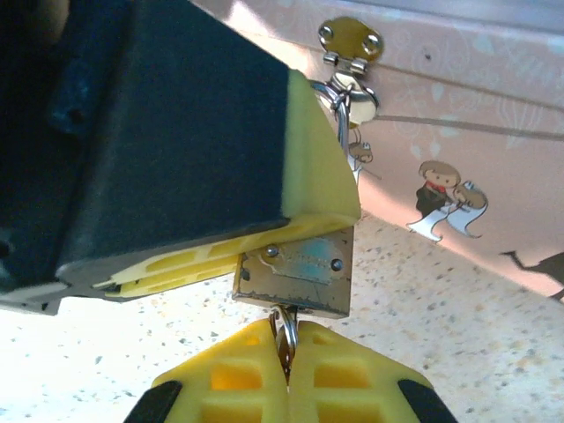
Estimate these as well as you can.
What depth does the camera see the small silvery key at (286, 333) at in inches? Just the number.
3
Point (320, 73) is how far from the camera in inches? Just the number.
5
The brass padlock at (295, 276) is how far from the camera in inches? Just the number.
3
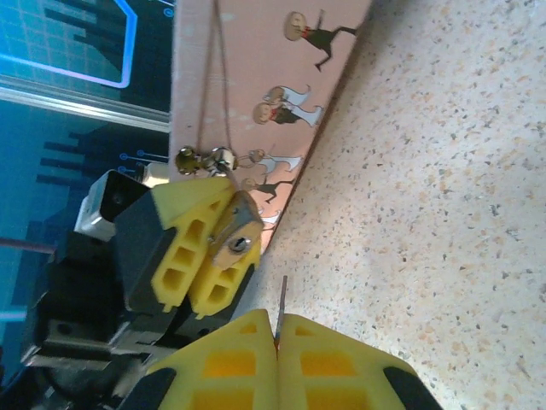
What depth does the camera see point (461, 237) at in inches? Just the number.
5
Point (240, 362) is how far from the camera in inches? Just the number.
3
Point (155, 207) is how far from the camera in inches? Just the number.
6
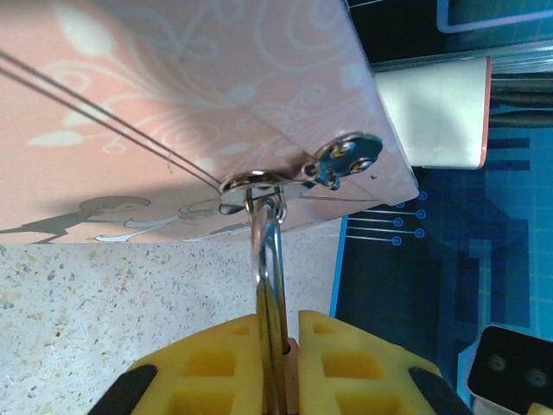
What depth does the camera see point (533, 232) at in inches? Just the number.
22
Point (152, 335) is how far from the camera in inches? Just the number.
8
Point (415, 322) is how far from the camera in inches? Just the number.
23
